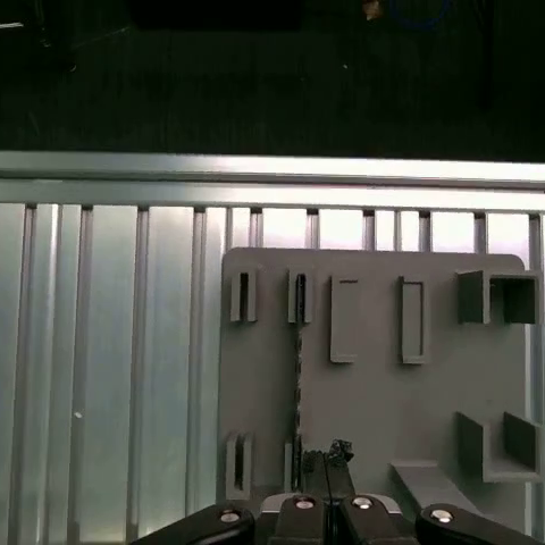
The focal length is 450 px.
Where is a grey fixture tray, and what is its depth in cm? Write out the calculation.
Position in the image: (413, 345)
Edges: (221, 383), (525, 391)
Span in the image = √((525 − 221)² + (391 − 383)²) = 304 px
Real span ≈ 20.7 cm
Distance = focal length × real span / span in the image = 450 × 20.7 / 304 = 30.6 cm
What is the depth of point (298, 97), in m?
1.142
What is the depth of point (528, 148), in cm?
115.8
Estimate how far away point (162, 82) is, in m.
1.136
